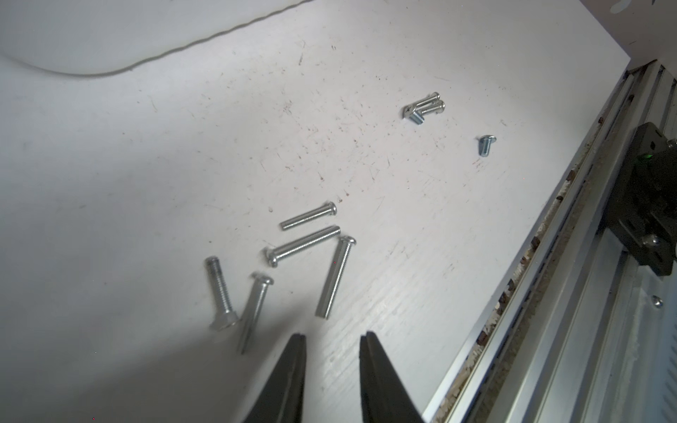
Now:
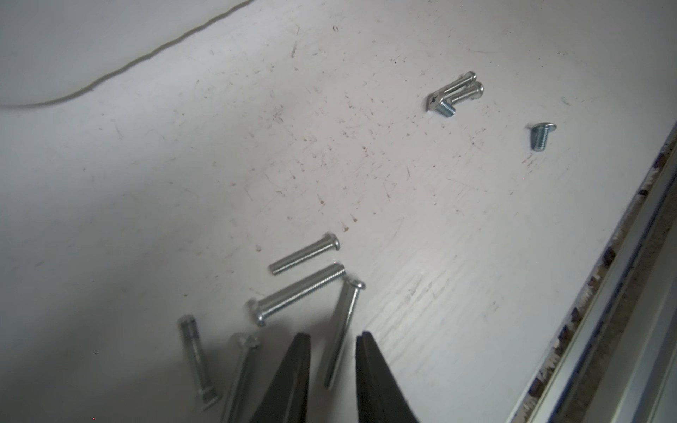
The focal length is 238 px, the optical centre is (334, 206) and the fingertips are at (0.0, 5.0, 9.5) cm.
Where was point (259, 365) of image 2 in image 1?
[269, 297]
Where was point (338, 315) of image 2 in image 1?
[334, 264]
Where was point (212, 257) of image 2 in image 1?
[233, 214]
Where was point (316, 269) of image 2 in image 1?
[316, 228]
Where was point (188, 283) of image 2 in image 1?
[212, 232]
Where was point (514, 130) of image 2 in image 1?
[467, 139]
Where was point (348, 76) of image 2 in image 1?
[343, 85]
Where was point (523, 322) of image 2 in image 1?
[472, 282]
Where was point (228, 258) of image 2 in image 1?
[245, 215]
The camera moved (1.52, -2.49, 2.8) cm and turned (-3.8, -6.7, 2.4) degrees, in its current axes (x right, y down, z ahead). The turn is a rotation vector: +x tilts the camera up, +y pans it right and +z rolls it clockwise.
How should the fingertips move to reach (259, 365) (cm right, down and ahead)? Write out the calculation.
Match in image 1: (269, 297)
Lens distortion: small
Corrected for the turn = (269, 297) rotated by (3.8, 6.7, -2.4) degrees = (303, 279)
Disparity in y = 279 - 365 = -86 px
Pixels from centre = 279 - 206 = 73 px
Depth = (focal length * move down - pixels from centre * move ahead) / disparity = (238 * (-2.49) - 73 * 2.8) / (-86) = (-592.62 - 204.4) / (-86) = -797.02 / (-86) = 9.3 cm
Right of the camera ~ -2.9 cm
Down from the camera ~ 5.8 cm
From the fingertips = (right, down, depth) - fingertips = (-2.9, 5.8, 9.3) - (0.0, 5.0, 9.5) = (-2.9, 0.8, -0.2) cm
Is that point where the fingertips would close? maybe
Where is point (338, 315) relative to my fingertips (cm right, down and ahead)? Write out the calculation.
Match in image 1: (334, 264)
Lens distortion: small
Corrected for the turn = (334, 264) rotated by (3.8, 6.7, -2.4) degrees = (364, 247)
Disparity in y = 247 - 315 = -68 px
Pixels from centre = 247 - 206 = 41 px
Depth = (focal length * move down - pixels from centre * move ahead) / disparity = (238 * (-2.49) - 41 * 2.8) / (-68) = (-592.62 - 114.8) / (-68) = -707.42 / (-68) = 10.4 cm
Right of the camera ~ 0.2 cm
Down from the camera ~ 4.5 cm
From the fingertips = (right, down, depth) - fingertips = (0.2, 4.5, 10.4) - (0.0, 5.0, 9.5) = (0.2, -0.5, 0.9) cm
Is that point where the fingertips would close? maybe
